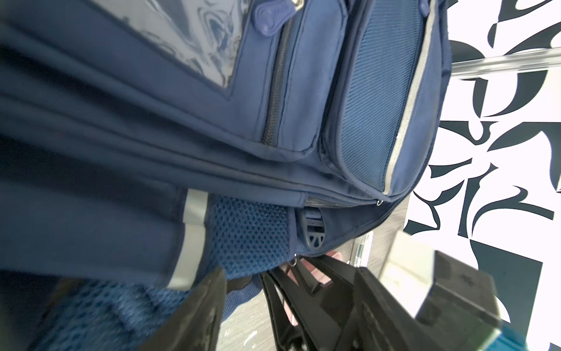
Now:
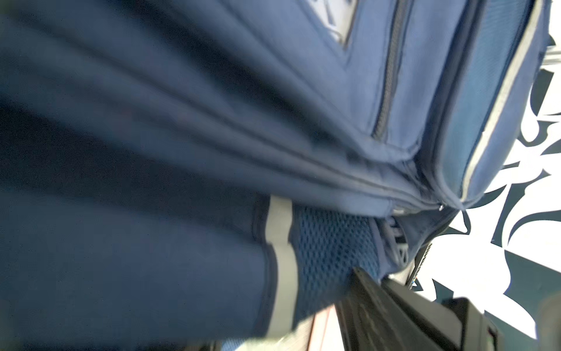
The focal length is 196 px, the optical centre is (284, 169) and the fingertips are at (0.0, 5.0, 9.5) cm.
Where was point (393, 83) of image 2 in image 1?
[280, 104]
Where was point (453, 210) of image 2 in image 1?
[389, 204]
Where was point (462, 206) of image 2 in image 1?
[389, 199]
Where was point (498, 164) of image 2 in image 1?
[420, 161]
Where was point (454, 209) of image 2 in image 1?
[387, 202]
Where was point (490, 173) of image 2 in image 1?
[414, 169]
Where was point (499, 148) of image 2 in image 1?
[417, 148]
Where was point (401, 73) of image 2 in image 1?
[287, 97]
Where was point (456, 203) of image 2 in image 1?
[379, 196]
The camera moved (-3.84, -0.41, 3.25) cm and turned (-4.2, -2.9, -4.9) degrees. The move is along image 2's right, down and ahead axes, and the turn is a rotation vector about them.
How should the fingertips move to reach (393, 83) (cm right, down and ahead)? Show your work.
Match in image 1: (280, 104)
Lens distortion: small
Without the rotation = (280, 104) rotated by (4.2, 2.9, 4.9) degrees = (296, 88)
Shift in x = 296 - 393 = -97 px
Pixels from centre = 296 - 284 = 12 px
Depth = (focal length × move right - pixels from centre × move ahead) / shift = (196 × (-3.84) - 12 × 3.25) / (-97) = (-752.64 - 39) / (-97) = -791.64 / (-97) = 8.2 cm
Right of the camera ≈ 4.5 cm
Down from the camera ≈ -3.3 cm
From the fingertips = (right, down, depth) - fingertips = (4.5, -3.3, 8.2) - (0.0, 5.0, 9.5) = (4.5, -8.3, -1.3) cm
Is that point where the fingertips would close? no
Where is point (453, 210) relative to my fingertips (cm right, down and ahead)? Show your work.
Match in image 1: (389, 204)
Lens distortion: small
Without the rotation = (389, 204) rotated by (4.2, 2.9, 4.9) degrees = (398, 200)
Shift in x = 398 - 453 = -55 px
Pixels from centre = 398 - 284 = 114 px
Depth = (focal length × move right - pixels from centre × move ahead) / shift = (196 × (-3.84) - 114 × 3.25) / (-55) = (-752.64 - 370.5) / (-55) = -1123.14 / (-55) = 20.4 cm
Right of the camera ≈ 17.5 cm
Down from the camera ≈ 4.0 cm
From the fingertips = (right, down, depth) - fingertips = (17.5, 4.0, 20.4) - (0.0, 5.0, 9.5) = (17.5, -1.0, 10.9) cm
Is that point where the fingertips would close? no
